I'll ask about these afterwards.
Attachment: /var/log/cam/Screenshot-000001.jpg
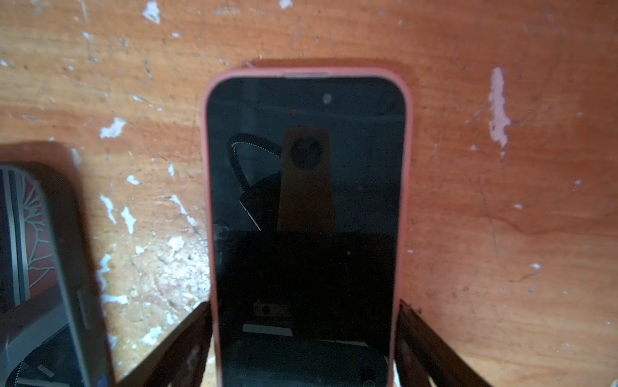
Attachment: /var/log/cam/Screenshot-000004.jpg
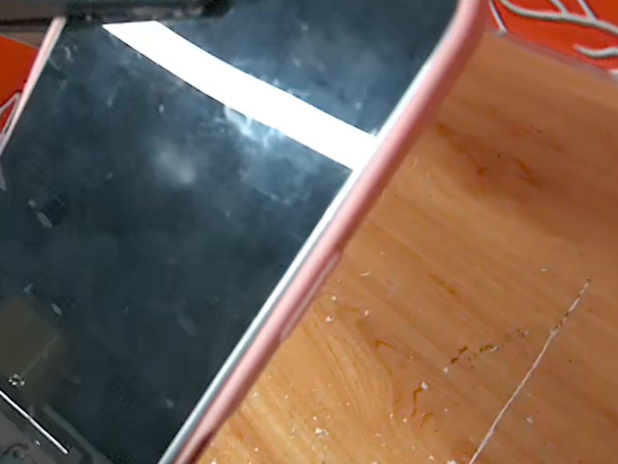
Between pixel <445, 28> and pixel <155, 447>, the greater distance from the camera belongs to pixel <155, 447>.
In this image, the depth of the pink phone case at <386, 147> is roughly 3.7 in.
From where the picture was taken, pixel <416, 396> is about 16.8 in away.
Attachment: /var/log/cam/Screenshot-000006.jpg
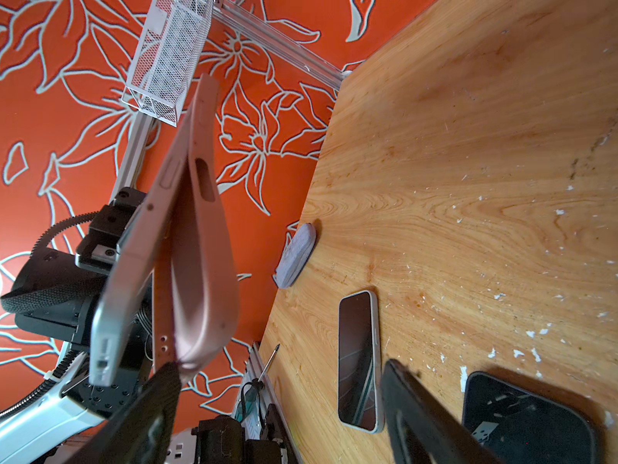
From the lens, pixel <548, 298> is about 8.4 in away.
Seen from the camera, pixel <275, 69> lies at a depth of 26.8 in.
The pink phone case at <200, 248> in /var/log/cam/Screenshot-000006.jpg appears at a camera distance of 3.1 in.
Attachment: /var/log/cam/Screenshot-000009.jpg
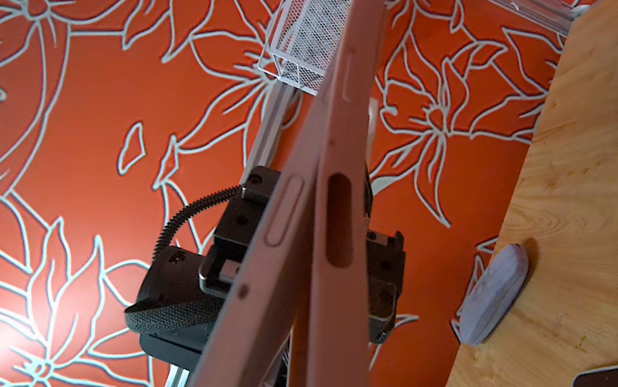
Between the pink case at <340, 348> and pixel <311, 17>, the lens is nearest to the pink case at <340, 348>.
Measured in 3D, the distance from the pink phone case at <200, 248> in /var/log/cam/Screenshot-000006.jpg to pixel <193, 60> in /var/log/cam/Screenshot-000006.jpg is 24.6 in.
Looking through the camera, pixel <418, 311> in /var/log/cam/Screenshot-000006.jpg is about 12.0 in away.
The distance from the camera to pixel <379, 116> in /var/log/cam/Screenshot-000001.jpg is 3.1 in.
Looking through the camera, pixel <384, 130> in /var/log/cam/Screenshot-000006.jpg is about 18.3 in away.
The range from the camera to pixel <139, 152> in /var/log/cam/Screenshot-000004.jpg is 4.4 in.
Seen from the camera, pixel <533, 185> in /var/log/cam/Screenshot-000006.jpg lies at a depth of 9.6 in.
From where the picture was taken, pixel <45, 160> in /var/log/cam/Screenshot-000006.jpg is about 19.5 in away.
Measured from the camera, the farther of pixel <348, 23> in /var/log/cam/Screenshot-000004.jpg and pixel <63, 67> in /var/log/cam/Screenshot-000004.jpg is pixel <63, 67> in /var/log/cam/Screenshot-000004.jpg.
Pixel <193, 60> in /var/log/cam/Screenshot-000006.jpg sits 21.3 in from the camera.
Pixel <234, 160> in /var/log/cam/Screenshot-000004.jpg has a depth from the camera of 4.1 in.
